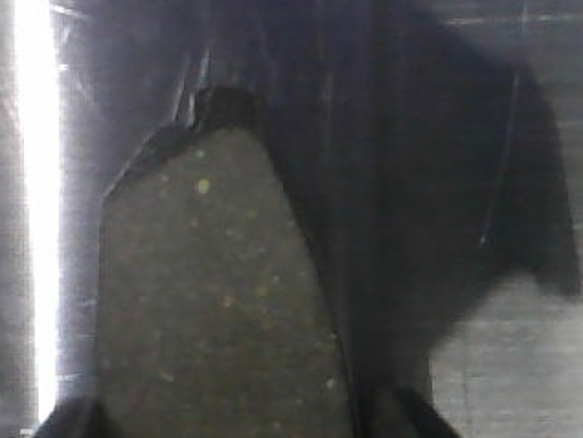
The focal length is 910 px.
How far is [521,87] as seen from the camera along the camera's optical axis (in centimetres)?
12.5

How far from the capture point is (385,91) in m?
0.124

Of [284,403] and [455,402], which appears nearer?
[284,403]

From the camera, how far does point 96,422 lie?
10.7 centimetres

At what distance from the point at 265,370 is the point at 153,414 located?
1.5 centimetres

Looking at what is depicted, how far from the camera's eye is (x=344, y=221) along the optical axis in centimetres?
12.8

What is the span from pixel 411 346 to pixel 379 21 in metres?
0.046

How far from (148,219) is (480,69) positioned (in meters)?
0.049

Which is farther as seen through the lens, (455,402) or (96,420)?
(455,402)

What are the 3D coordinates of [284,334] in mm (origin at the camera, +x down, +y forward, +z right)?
(14, 113, -1)

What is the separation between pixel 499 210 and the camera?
0.420 ft

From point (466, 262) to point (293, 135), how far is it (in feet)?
0.099

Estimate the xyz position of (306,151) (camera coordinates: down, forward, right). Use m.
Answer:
(-0.009, 0.126, 0.002)

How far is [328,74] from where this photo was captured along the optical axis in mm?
124

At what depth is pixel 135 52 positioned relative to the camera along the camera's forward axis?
124mm

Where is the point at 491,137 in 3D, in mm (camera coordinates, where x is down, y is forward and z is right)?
(-11, 126, 27)

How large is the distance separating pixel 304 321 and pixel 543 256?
3.8 centimetres

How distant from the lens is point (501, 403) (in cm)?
13.4

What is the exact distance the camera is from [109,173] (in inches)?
4.98

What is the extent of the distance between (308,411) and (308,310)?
1.2 cm
